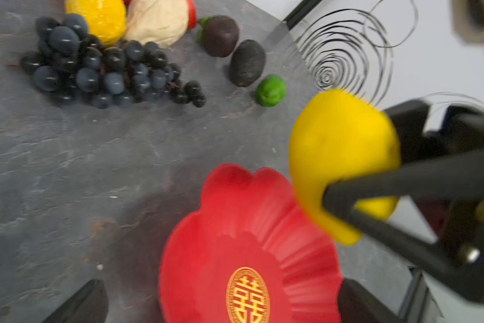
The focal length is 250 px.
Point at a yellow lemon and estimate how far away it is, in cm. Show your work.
Position in the image: (342, 155)
Opposite edges: (308, 215), (368, 104)
Span in the image = √((368 - 308)² + (215 - 104)²) = 126 px
True span ≈ 7.1 cm
Distance = focal length · true span / span in the image = 250 · 7.1 / 126 = 14.1 cm
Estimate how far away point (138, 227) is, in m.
0.227
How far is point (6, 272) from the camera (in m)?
0.160
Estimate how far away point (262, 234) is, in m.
0.315
